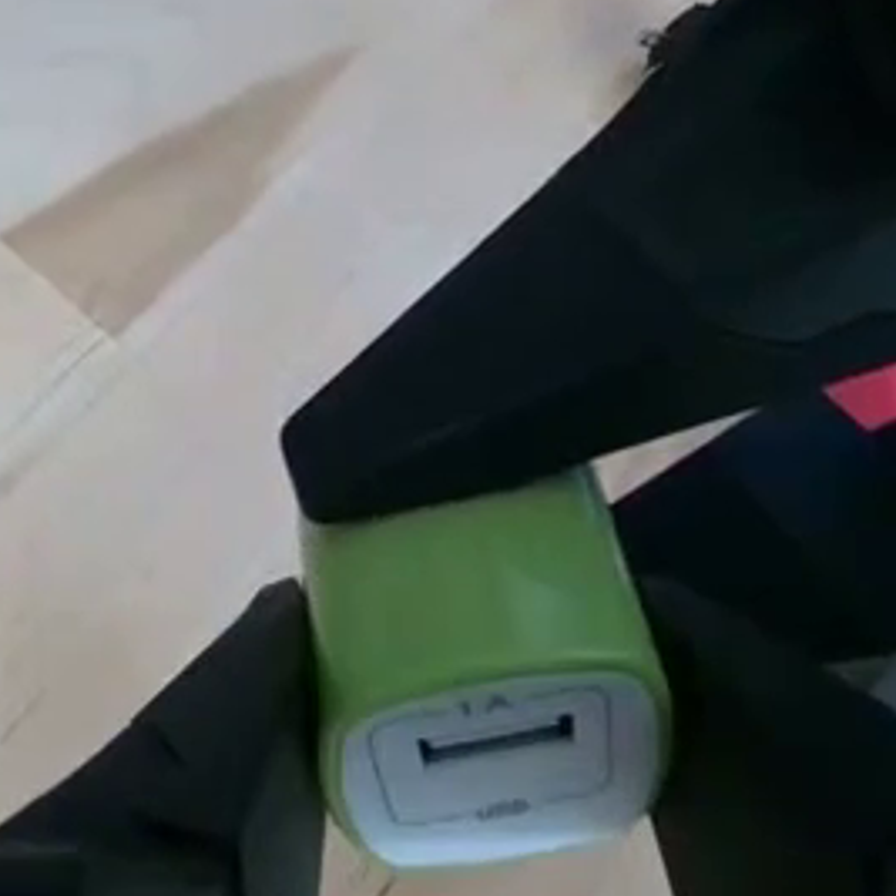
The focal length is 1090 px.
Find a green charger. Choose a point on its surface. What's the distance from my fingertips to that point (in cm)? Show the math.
Where the fingertips would meet: at (504, 623), depth ≈ 10.9 cm
Green charger: at (481, 682), depth ≈ 8.0 cm
Forward = object depth - fingertip depth = 8.0 - 10.9 = -2.9 cm
Right of the fingertips ≈ -0.4 cm
Down from the fingertips ≈ 0.0 cm
Straight-line distance = sqrt(forward^2 + right^2 + down^2) = sqrt((-2.9)^2 + (-0.4)^2 + 0.0^2) = 2.9 cm
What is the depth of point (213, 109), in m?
0.26
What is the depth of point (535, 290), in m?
0.09
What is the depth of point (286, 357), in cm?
24.3
